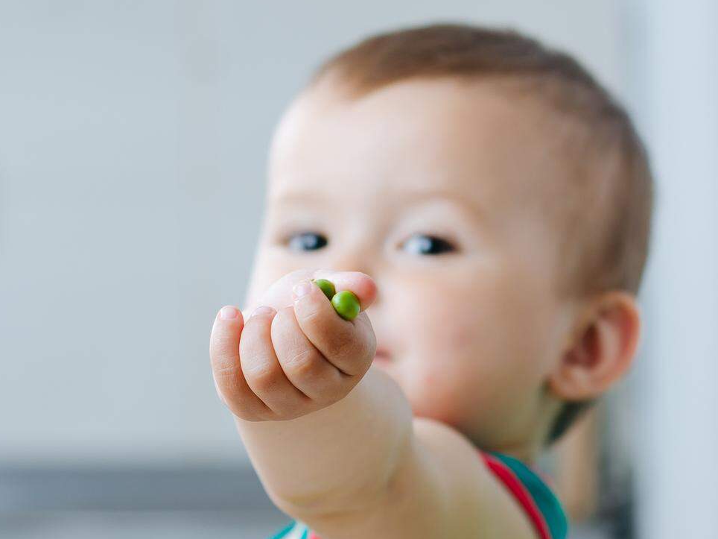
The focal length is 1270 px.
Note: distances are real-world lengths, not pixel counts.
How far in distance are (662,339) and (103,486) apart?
1.19m

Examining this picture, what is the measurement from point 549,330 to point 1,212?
6.98ft

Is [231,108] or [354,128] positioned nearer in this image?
[354,128]

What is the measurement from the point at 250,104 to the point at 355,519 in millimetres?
2214

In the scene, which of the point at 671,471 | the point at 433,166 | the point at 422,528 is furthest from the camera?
the point at 671,471

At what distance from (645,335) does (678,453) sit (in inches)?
8.3

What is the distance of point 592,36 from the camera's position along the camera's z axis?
253 centimetres

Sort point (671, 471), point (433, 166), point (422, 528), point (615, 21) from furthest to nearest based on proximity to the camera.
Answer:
1. point (615, 21)
2. point (671, 471)
3. point (433, 166)
4. point (422, 528)

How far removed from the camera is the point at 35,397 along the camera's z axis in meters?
2.57

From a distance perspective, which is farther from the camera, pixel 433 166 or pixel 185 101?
pixel 185 101

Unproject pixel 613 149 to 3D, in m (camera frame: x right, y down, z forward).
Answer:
(0.14, -0.07, 0.70)

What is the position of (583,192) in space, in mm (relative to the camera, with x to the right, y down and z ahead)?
(116, -40, 662)

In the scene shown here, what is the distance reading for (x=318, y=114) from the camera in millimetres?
634

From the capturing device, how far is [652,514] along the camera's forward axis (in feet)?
6.36

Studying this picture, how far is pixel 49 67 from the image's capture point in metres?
2.62

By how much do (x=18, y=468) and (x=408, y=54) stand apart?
209 cm

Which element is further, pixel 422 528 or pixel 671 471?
pixel 671 471

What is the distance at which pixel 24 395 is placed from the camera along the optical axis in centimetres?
257

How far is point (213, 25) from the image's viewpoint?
2628 millimetres

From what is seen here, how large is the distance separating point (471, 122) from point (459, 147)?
18 millimetres

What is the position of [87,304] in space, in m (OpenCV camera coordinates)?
(-0.56, 0.07, 2.59)

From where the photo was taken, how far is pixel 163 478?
254 centimetres

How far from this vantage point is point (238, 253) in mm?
2599
